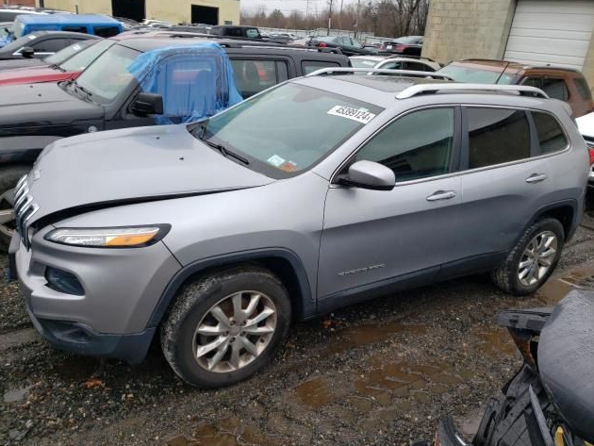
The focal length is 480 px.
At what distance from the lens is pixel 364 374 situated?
10.1 feet

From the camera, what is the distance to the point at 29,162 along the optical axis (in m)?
4.00

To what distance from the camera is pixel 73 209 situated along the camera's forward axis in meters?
2.47

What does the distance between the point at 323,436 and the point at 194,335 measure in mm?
862

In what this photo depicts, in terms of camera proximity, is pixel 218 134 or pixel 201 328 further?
pixel 218 134

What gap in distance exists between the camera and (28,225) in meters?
2.51

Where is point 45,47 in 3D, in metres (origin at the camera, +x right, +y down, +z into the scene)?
(-4.88, -3.41, 9.40)

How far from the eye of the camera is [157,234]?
236 cm

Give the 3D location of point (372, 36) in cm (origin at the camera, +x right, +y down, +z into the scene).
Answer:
(842, -2072, 5367)

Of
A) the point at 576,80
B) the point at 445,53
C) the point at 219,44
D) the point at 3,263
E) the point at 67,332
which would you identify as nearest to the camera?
the point at 67,332

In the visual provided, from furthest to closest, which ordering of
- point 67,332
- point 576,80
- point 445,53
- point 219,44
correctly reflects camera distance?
point 445,53 → point 576,80 → point 219,44 → point 67,332

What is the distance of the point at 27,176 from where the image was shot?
10.0 ft

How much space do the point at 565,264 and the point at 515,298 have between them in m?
1.24

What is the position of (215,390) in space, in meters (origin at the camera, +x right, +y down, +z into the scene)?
(-0.47, 0.96, 2.78)

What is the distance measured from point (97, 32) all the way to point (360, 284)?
1168cm

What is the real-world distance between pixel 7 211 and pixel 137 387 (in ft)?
6.99

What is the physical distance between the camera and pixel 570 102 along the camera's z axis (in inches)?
323

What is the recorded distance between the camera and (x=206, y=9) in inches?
1531

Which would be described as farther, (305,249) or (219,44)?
(219,44)

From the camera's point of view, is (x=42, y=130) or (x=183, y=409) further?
(x=42, y=130)

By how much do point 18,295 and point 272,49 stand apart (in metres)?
3.61

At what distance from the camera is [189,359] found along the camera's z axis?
2602 millimetres

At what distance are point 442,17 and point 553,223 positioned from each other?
673 inches
